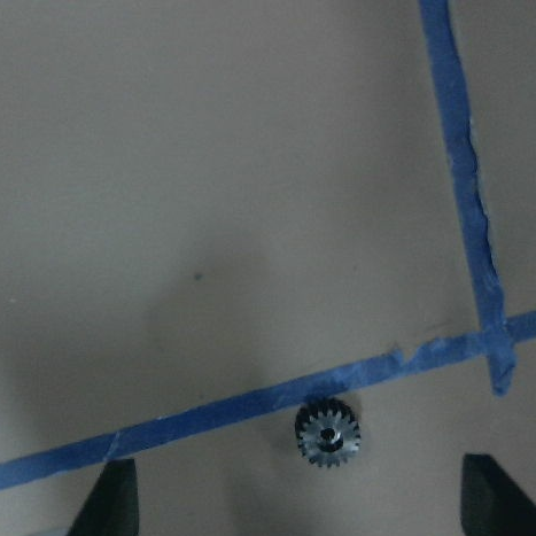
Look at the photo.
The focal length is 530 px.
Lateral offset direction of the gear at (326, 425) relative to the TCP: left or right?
Right

